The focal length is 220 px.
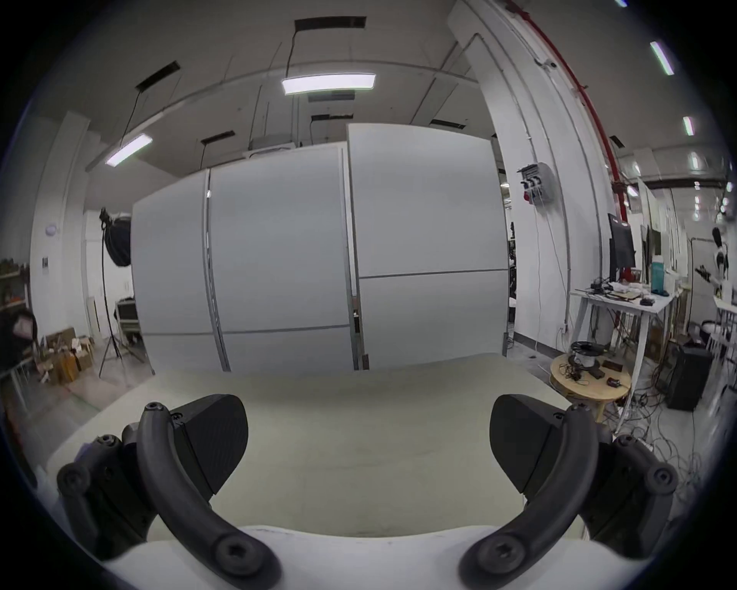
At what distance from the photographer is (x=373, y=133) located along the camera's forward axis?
1231 millimetres

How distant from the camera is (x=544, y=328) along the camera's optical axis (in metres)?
1.68

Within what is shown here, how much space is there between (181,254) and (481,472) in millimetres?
1991

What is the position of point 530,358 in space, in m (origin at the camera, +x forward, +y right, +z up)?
(1.700, 1.584, -0.612)

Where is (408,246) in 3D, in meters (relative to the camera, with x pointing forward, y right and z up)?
(1.356, 0.255, 0.311)

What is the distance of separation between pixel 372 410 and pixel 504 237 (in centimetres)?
151.8

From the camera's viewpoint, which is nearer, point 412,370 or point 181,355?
point 412,370

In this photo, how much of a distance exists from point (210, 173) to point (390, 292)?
156.9 centimetres

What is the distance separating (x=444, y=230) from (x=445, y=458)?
129.8cm

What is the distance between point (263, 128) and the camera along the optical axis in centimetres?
477.6

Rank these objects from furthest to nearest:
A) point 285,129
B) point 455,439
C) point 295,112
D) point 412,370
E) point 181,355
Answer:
point 285,129, point 295,112, point 181,355, point 412,370, point 455,439

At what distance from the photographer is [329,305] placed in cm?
136.4

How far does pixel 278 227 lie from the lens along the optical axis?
126.9cm

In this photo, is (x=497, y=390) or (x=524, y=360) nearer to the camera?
(x=497, y=390)

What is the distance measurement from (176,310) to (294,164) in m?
1.38

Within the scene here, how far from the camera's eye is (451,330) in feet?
4.80

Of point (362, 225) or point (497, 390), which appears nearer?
point (497, 390)

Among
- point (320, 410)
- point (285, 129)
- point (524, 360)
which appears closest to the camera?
point (320, 410)

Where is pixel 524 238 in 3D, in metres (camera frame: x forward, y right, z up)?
(1.882, 1.647, 0.601)

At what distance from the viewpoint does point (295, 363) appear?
139.1cm

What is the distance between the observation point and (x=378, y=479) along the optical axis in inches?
16.40

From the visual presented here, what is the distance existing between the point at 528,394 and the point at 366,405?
25.37 inches

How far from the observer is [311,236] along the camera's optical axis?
4.255 ft
